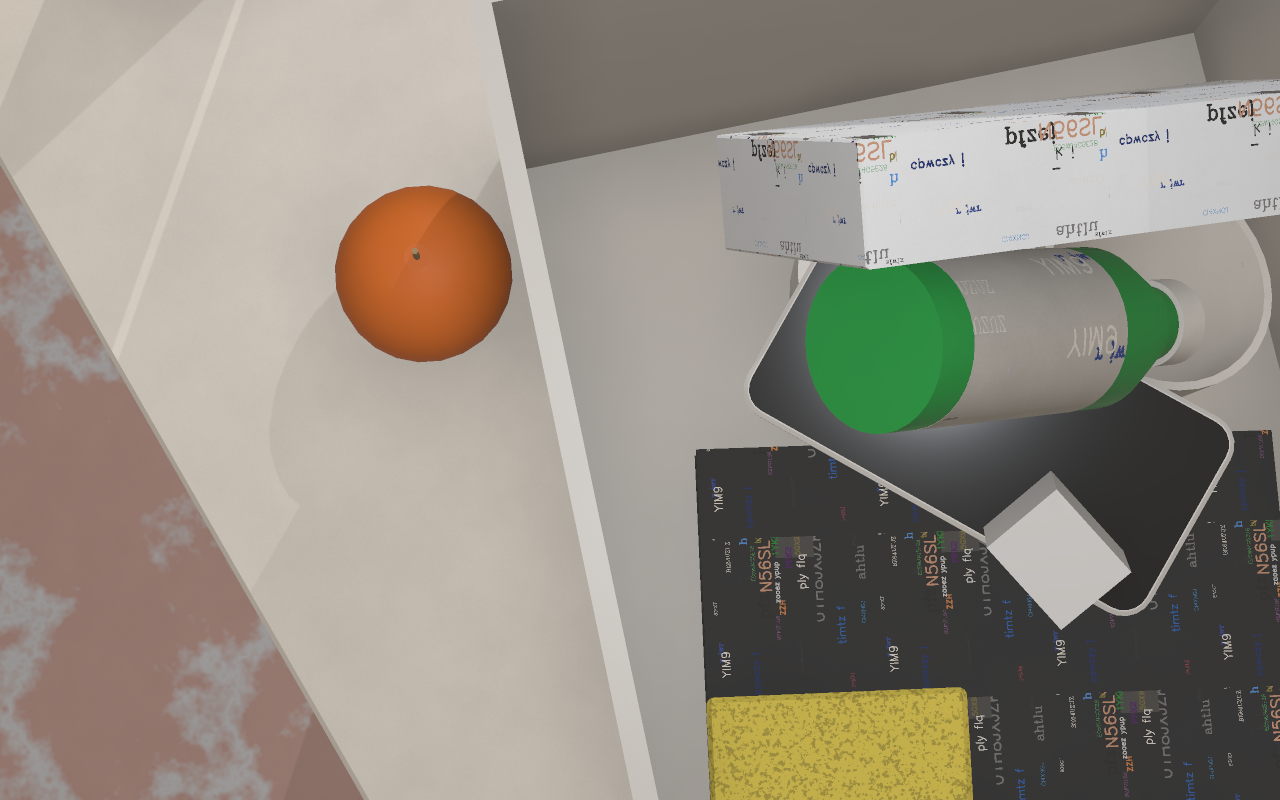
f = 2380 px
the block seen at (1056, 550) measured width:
4.2 centimetres
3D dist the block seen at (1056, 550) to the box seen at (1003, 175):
14.9 centimetres
